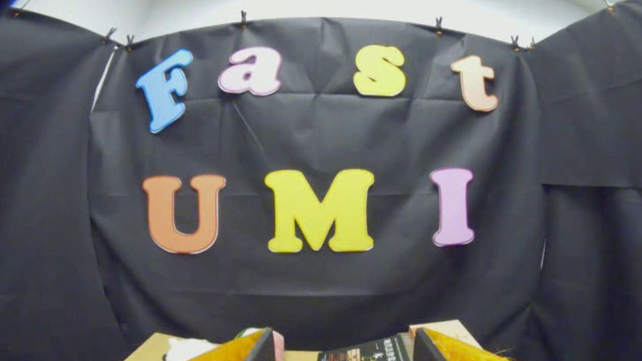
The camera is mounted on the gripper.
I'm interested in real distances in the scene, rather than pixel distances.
[INFO] spatial distance the spot at [370, 146] to the spot at [494, 102]: 548mm.
[INFO] measured distance the spot at [260, 78] to the spot at [388, 29]: 546mm.
[INFO] the spot at [373, 210] depth estimate: 913mm.
